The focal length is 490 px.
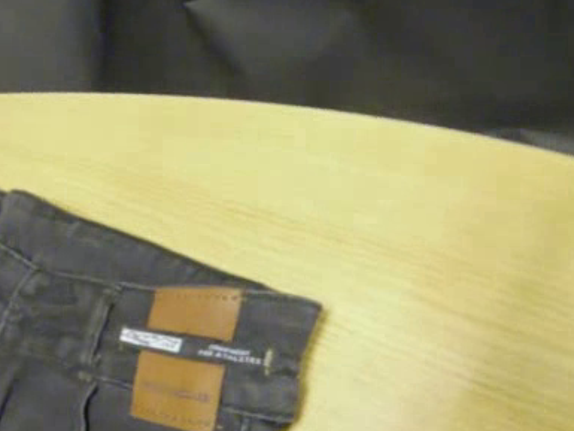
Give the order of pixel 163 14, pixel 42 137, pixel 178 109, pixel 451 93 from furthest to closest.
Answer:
1. pixel 451 93
2. pixel 163 14
3. pixel 42 137
4. pixel 178 109

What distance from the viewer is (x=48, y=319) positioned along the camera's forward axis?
0.648 feet

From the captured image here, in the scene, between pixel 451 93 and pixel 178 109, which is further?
pixel 451 93

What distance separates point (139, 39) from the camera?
0.664 metres

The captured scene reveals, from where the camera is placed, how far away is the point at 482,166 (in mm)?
188

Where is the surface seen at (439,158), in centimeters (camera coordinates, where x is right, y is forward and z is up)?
(6.5, 19.6, 2.8)

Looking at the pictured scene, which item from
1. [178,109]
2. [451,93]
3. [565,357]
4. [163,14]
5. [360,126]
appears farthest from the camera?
[451,93]

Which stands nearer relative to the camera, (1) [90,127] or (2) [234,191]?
(2) [234,191]

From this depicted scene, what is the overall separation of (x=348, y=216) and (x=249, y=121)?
89 mm

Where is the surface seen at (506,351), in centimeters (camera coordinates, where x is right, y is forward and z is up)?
(7.6, 14.4, -4.9)

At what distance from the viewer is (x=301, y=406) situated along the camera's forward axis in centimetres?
15.5

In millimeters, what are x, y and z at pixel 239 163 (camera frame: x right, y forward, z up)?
(-23, 231, 29)

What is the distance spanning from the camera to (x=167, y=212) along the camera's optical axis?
0.229 metres

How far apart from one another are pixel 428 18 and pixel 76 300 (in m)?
0.743

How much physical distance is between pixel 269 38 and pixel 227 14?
0.083 metres

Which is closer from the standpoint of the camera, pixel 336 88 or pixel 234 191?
pixel 234 191

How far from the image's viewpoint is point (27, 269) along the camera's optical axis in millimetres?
218

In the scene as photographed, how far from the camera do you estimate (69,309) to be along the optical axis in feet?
0.646

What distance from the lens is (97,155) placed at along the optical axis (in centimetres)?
27.9

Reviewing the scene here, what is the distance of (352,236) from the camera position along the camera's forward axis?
0.618 ft

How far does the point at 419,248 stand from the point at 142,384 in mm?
120

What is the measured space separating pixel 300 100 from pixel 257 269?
0.710 meters

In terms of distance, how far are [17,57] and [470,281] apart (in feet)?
2.007
